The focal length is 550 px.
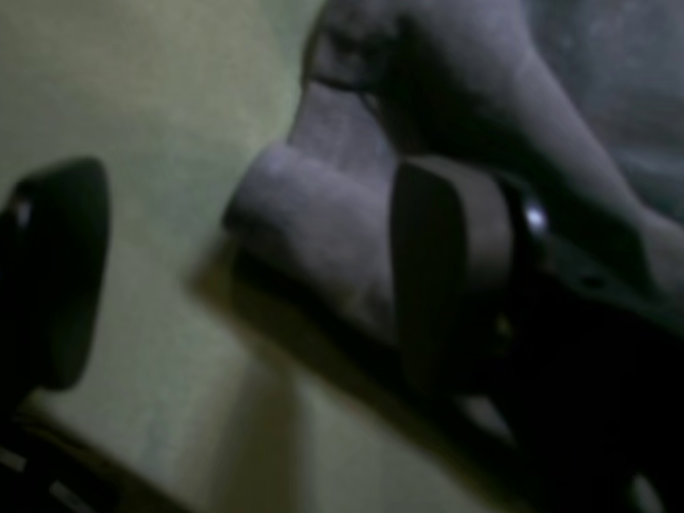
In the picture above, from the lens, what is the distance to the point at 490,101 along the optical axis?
0.516 feet

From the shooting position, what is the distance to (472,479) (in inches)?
6.03

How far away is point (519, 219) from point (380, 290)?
6.4 cm

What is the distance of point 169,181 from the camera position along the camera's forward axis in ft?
0.519

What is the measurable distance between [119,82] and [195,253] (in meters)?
0.061

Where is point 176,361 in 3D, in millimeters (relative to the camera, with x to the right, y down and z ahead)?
(-45, 29, 147)

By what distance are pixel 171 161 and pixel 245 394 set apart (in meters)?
0.071

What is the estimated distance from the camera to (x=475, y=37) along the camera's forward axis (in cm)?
15.6

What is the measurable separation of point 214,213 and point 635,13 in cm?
14.9

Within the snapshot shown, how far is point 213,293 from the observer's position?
0.153 m

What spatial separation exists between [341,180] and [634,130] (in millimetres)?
96

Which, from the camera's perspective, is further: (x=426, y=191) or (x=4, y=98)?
(x=4, y=98)

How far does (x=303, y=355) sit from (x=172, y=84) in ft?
0.301

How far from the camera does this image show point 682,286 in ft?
0.536

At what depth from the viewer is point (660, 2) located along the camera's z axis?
191 mm

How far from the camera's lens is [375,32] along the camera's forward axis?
0.166 m

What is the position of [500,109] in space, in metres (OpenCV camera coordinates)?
(0.042, -0.040, 0.158)

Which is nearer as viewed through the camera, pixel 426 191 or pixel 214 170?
pixel 426 191

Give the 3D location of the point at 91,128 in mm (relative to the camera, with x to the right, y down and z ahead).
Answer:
(-77, -39, 158)

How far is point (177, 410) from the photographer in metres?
0.145

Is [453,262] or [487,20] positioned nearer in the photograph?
[453,262]
